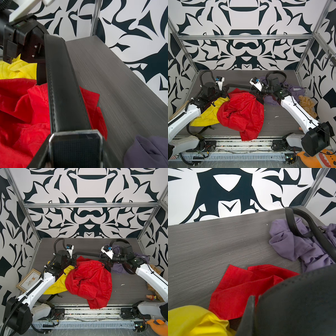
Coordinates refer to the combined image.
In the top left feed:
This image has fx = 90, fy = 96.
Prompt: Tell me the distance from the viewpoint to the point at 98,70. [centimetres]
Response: The point at 98,70 sits about 54.7 centimetres away.

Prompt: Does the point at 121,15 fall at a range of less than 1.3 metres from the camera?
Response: yes

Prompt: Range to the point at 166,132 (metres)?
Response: I'd say 0.377 metres.

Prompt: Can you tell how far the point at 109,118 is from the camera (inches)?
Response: It's 15.0 inches away.

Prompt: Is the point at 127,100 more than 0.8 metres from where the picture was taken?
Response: no

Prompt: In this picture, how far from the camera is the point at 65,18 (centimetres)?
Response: That's 60.9 centimetres.

